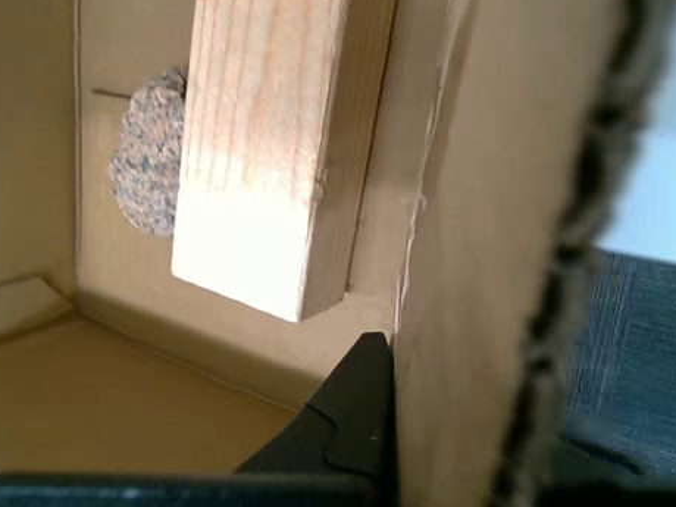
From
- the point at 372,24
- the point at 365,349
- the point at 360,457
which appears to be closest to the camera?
the point at 360,457

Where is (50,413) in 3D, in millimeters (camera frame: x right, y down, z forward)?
(-124, 69, 247)

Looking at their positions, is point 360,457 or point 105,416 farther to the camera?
point 105,416

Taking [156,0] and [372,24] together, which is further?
[156,0]

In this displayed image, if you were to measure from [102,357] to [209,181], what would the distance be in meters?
0.132

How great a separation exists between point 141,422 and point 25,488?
233 mm

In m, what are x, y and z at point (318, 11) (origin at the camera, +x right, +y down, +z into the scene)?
(-0.006, -0.075, 0.177)

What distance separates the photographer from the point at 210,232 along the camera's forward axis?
0.705 ft

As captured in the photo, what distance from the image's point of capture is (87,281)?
12.35 inches

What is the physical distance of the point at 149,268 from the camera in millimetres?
290

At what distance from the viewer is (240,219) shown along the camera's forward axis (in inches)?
8.14

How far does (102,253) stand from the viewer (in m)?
0.304

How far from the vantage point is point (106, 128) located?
0.282 meters

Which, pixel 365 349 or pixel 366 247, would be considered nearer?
pixel 365 349

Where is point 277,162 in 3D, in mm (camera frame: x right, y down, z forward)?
(-20, -31, 195)

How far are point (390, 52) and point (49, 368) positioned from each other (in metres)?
0.214

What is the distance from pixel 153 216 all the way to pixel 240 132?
0.071 meters

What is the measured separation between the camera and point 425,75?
202 millimetres

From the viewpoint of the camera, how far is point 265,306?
0.210m

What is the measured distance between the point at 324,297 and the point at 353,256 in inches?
0.93

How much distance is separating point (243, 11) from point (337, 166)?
2.37 inches

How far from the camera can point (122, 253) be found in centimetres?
29.7

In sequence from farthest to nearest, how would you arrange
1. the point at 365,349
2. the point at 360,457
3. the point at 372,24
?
the point at 372,24 → the point at 365,349 → the point at 360,457
